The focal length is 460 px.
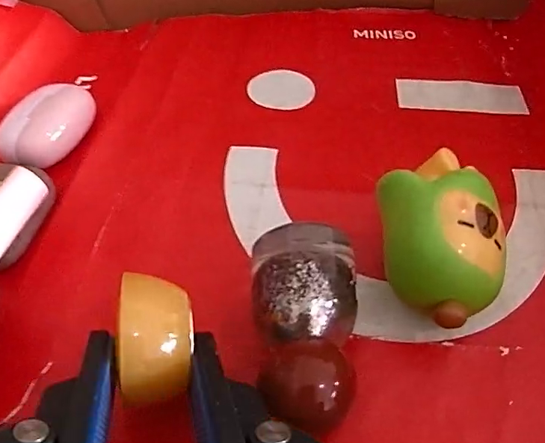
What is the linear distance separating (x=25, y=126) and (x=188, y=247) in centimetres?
10.1

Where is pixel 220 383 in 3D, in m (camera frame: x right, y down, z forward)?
(-0.010, 0.034, 0.092)

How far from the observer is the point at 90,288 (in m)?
0.15

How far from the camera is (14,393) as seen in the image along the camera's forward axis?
0.413ft

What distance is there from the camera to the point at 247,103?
0.21 meters

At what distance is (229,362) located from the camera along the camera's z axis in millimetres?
134

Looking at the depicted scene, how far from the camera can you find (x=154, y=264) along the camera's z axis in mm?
158

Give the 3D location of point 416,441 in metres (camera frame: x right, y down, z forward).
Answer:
(0.044, 0.060, 0.115)

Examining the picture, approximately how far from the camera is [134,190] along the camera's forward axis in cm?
18.1

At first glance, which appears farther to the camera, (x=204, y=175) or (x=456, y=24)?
(x=456, y=24)

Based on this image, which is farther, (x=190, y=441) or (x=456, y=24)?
(x=456, y=24)

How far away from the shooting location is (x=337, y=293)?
0.392 ft

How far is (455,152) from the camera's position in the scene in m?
0.18

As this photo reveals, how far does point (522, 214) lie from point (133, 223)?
150 mm

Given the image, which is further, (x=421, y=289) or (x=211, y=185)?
(x=211, y=185)

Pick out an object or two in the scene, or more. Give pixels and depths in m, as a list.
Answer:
- dark red ball [307,385]: 0.107 m
- glitter jar [303,291]: 0.119 m
